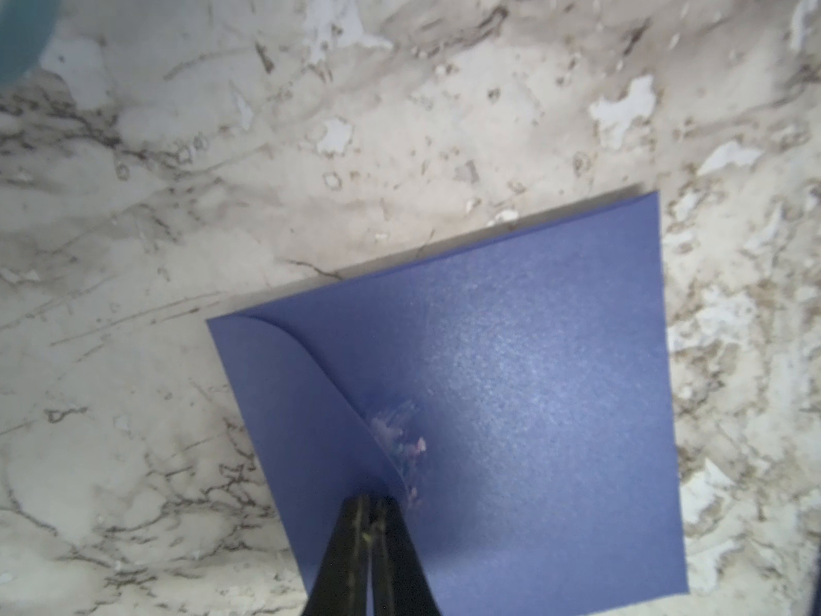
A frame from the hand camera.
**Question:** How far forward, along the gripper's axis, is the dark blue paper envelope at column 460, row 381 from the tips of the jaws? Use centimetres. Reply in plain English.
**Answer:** The forward distance from the fingertips along the tool axis to the dark blue paper envelope at column 460, row 381 is 1.0 cm.

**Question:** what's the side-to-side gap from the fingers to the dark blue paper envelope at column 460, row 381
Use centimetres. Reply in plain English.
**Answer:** The left/right displacement of the dark blue paper envelope at column 460, row 381 relative to the tool tip is 2.4 cm to the right.

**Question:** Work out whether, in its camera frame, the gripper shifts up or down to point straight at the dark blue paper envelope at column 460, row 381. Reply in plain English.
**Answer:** To line up on the dark blue paper envelope at column 460, row 381, the camera view shows the gripper should go up.

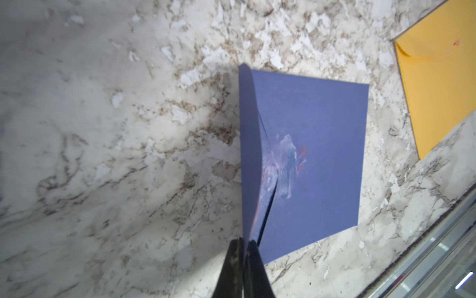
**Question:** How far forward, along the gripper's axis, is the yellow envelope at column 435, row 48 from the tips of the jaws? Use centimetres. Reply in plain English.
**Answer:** The forward distance from the fingertips along the tool axis to the yellow envelope at column 435, row 48 is 10.6 cm.

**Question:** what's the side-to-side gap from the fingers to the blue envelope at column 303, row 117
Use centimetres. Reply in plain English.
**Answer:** The left/right displacement of the blue envelope at column 303, row 117 relative to the tool tip is 4.2 cm to the right.

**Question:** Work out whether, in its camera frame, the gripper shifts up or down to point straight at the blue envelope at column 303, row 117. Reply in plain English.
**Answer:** To line up on the blue envelope at column 303, row 117, the camera view shows the gripper should go up.

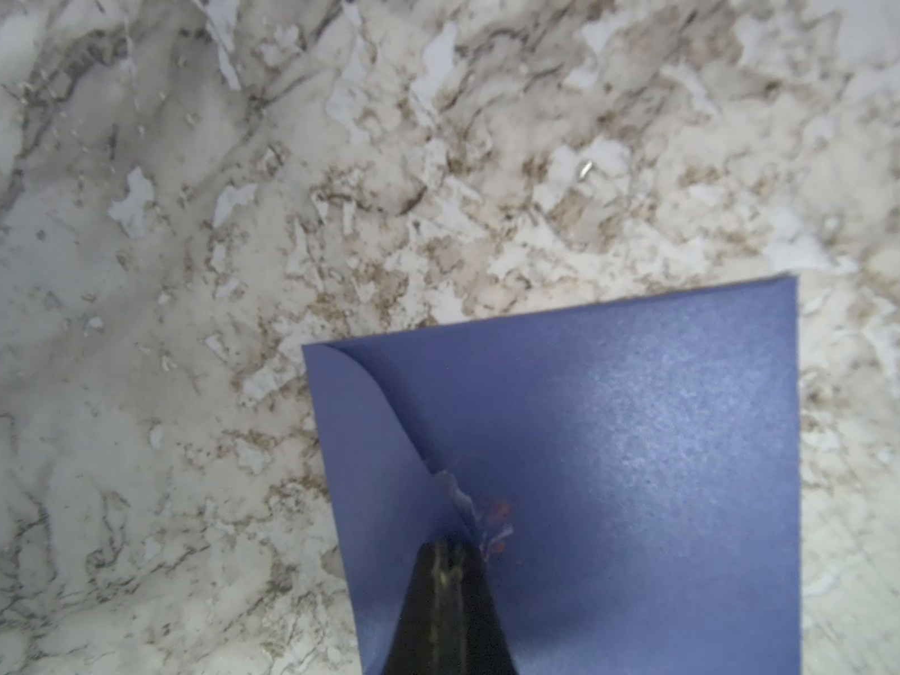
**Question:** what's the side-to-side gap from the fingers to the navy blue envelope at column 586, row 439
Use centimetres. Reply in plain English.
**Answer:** The left/right displacement of the navy blue envelope relative to the tool tip is 3.3 cm to the right.

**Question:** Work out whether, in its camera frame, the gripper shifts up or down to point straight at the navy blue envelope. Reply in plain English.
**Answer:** To line up on the navy blue envelope, the camera view shows the gripper should go up.

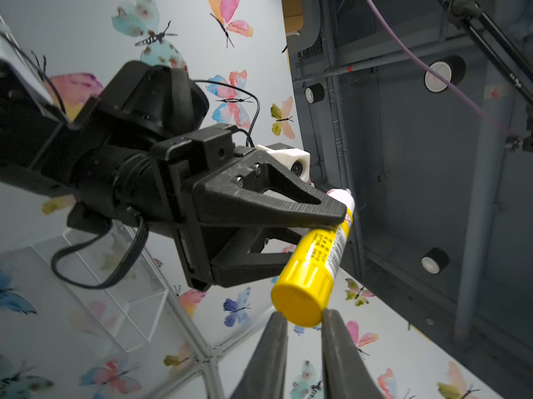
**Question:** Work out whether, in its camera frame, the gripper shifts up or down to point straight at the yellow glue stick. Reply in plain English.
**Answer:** To line up on the yellow glue stick, the camera view shows the gripper should go up.

